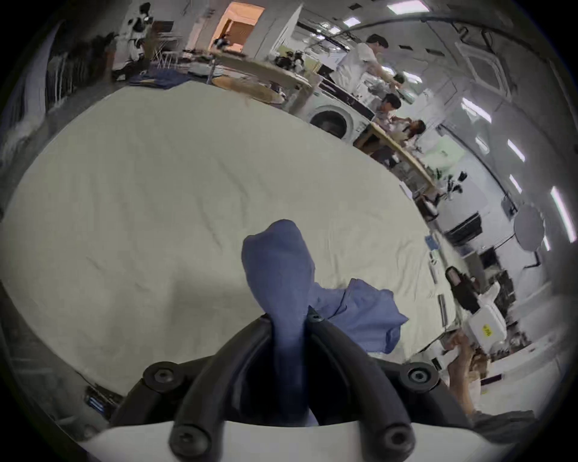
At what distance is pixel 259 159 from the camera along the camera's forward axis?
42.7 cm

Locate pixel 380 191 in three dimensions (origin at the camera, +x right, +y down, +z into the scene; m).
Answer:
(0.442, -0.197, 0.747)

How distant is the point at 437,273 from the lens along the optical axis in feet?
2.039

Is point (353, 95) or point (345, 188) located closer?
point (345, 188)

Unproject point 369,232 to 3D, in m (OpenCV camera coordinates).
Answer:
(0.248, 0.004, 0.496)

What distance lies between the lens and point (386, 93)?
1.484 meters

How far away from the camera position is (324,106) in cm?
113.7

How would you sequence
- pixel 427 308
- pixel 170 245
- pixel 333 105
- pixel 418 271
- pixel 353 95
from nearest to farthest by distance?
pixel 170 245 → pixel 427 308 → pixel 418 271 → pixel 333 105 → pixel 353 95

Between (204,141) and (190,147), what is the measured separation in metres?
0.048

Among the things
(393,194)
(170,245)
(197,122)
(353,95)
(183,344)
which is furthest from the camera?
(353,95)

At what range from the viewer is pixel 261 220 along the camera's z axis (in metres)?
0.330

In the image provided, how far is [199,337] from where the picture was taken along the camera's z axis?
0.183 m

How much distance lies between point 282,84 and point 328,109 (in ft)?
1.448

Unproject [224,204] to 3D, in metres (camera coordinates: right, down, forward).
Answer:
(-0.123, -0.052, 0.307)

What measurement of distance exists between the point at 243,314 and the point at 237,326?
0.068 ft

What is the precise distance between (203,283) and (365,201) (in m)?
0.582

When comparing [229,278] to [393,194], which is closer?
[229,278]

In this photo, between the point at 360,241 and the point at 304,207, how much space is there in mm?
185

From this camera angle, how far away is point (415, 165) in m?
1.580

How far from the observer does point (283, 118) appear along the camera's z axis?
0.705 metres

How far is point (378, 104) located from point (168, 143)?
97.21 inches

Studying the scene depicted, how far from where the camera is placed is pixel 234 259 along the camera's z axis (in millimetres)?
266

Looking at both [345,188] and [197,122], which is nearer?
[197,122]
